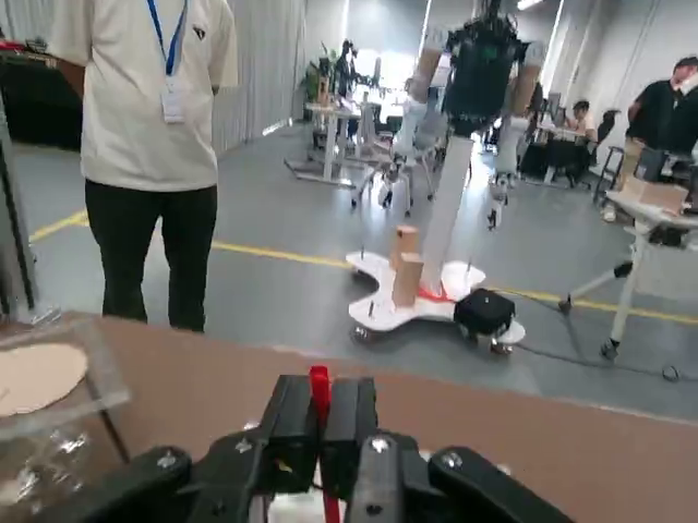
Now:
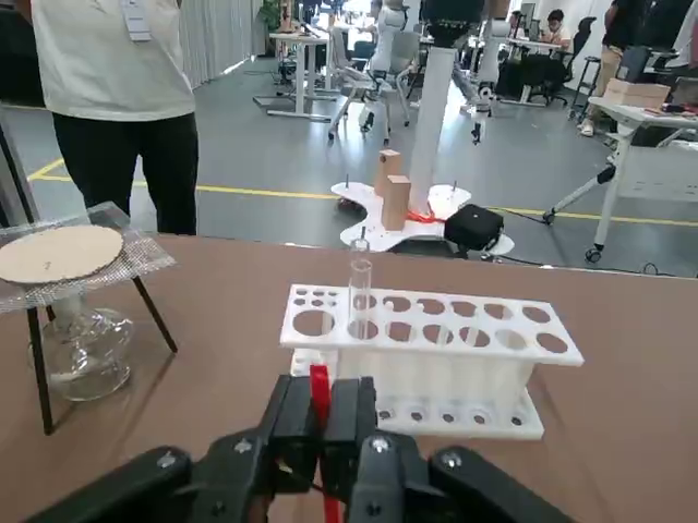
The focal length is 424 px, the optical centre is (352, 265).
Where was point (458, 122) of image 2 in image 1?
[482, 197]
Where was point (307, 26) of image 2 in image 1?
[341, 100]
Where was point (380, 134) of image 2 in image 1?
[401, 207]
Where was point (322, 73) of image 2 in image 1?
[353, 142]
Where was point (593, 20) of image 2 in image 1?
[617, 112]
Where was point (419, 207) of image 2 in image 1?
[431, 285]
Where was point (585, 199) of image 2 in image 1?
[601, 291]
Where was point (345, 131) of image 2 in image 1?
[369, 199]
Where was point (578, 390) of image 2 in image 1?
out of view
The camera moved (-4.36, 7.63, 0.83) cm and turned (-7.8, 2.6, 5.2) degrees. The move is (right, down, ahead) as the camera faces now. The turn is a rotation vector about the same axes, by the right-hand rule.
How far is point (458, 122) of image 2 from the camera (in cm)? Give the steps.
Same point in image 1: (482, 197)
Lens distortion: small
Without the rotation = (482, 197) rotated by (7.8, -2.6, -5.2) degrees = (456, 126)
Disparity in y = 126 − 122 = 4 px, too small to triangulate
Depth by eye ≈ 473.8 cm
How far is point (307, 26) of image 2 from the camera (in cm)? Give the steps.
Same point in image 1: (341, 100)
Lens distortion: small
Without the rotation = (341, 100) rotated by (7.8, -2.6, -5.2) degrees = (302, 32)
Disparity in y = 32 − 26 = 6 px, too small to triangulate
Depth by eye ≈ 437.0 cm
